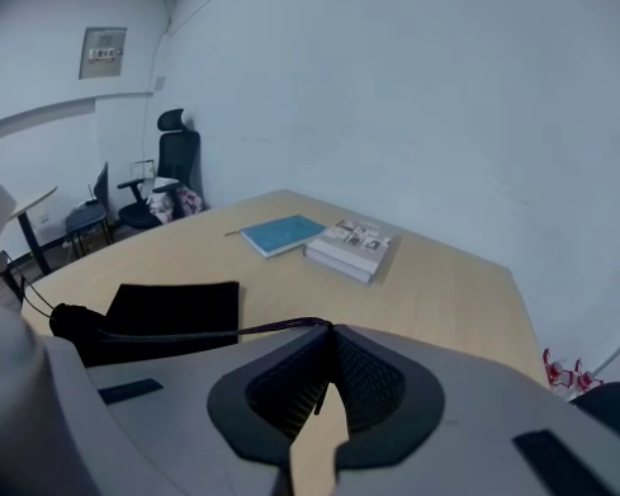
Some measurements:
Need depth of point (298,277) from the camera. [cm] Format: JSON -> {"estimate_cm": 34.7}
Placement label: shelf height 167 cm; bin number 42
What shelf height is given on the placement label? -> The shelf height given is 167 cm.
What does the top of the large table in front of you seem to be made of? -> It seems to be made of light-coloured wood or a wood-look laminate.
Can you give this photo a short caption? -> A gripper reaches over a light tabletop holding two books and a black item, with chairs in the background.
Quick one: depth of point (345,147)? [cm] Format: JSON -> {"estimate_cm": 67.2}
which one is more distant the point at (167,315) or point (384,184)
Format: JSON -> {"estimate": "point (384,184)"}
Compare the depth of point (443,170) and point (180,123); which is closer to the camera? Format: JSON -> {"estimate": "point (443,170)"}
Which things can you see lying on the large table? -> I can see a blue book, a thick pale book or box with pictures on its cover, and a flat black item with a cord near it.
